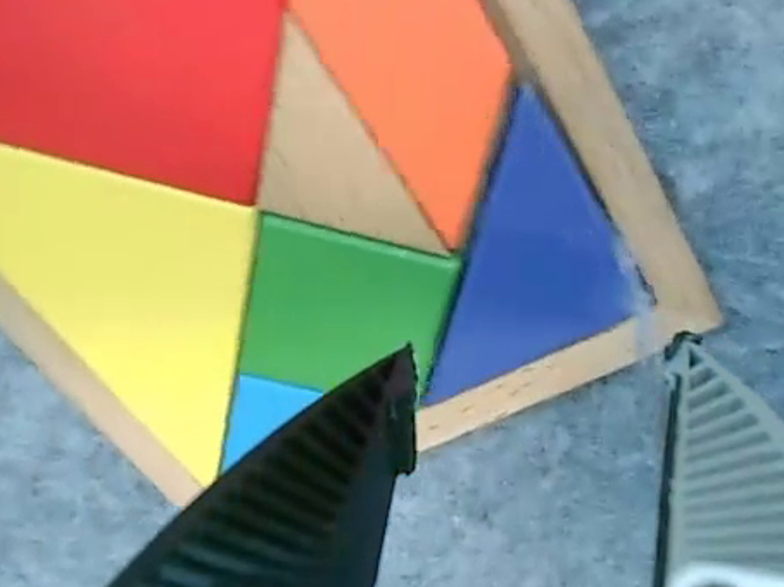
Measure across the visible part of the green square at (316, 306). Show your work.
True size ≈ 3.5 cm
Endpoints: (249, 291), (439, 336)
Size in the image = √((439 - 249)² + (336 - 291)²) = 195 px
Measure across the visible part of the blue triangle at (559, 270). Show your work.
True size ≈ 3.4 cm
Endpoints: (472, 245), (650, 297)
Size in the image = √((650 - 472)² + (297 - 245)²) = 185 px
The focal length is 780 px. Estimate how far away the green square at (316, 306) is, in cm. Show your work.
Distance = focal length · true size / size in the image = 780 · 3.5 / 195 = 14.0 cm
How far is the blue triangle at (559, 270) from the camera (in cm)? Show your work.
Distance = focal length · true size / size in the image = 780 · 3.4 / 185 = 14.3 cm
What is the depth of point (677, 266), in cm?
13.9
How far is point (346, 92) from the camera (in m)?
0.124
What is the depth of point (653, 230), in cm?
13.5
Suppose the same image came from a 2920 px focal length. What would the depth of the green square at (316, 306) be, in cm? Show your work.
Distance = focal length · true size / size in the image = 2920 · 3.5 / 195 = 52.4 cm
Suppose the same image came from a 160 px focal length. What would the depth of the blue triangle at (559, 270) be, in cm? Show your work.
Distance = focal length · true size / size in the image = 160 · 3.4 / 185 = 2.9 cm
